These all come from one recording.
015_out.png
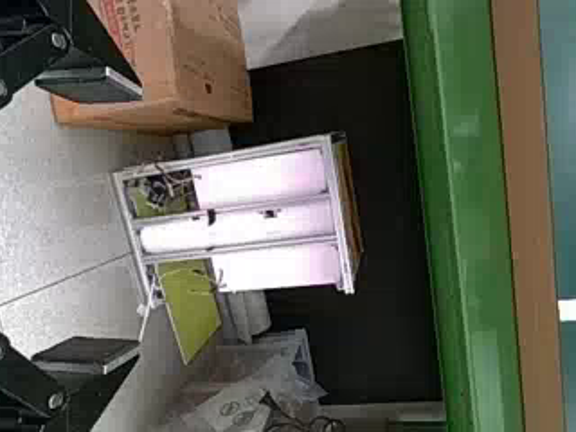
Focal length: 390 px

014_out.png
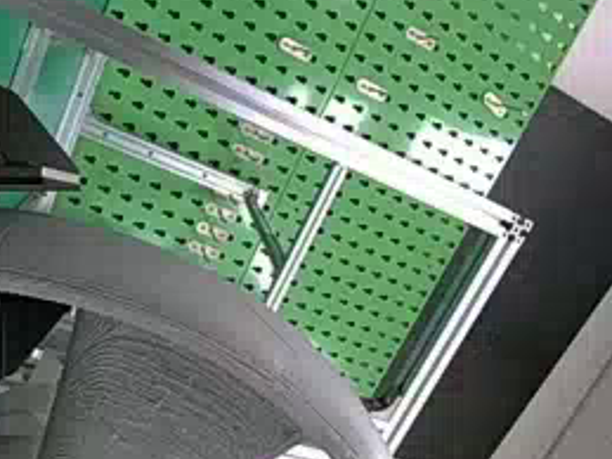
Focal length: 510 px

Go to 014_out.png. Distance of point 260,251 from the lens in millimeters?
Around 1241 mm.
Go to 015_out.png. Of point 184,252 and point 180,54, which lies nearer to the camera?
Point 180,54.
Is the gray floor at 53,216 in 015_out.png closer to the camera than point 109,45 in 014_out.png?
No.
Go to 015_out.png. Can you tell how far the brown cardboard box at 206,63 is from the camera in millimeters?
Around 878 mm.
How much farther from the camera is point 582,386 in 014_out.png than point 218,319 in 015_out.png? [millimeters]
464 mm.
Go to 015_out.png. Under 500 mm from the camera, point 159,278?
No.
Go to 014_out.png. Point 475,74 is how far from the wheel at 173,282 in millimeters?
Around 1243 mm.
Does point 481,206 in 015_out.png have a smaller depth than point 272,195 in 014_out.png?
Yes.
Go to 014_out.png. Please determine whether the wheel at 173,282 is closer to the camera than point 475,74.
Yes.
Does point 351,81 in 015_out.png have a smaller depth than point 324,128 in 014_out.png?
No.
